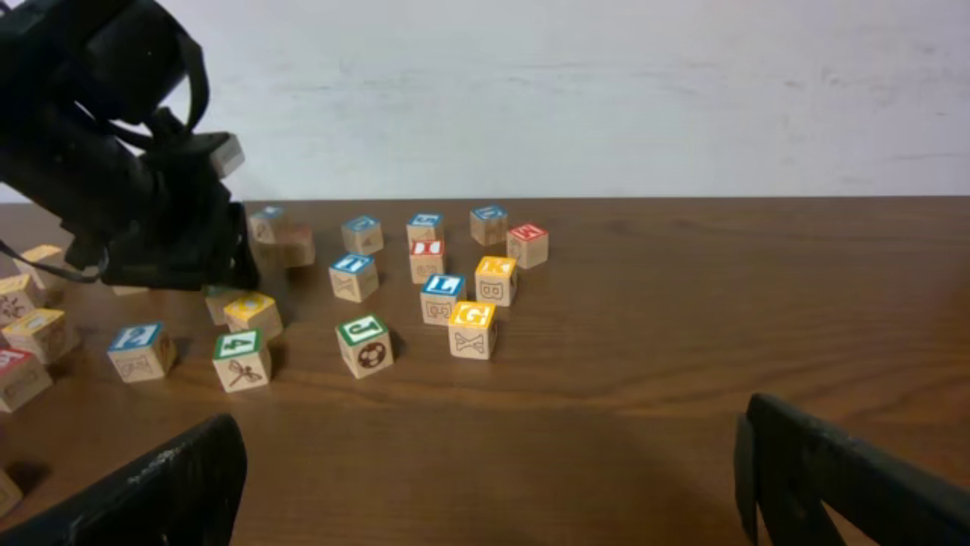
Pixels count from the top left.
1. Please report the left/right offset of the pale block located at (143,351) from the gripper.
left by 0.240 metres
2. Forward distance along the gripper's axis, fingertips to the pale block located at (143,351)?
around 0.216 metres
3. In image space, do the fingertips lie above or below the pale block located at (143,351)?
below
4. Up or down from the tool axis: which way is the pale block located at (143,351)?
down
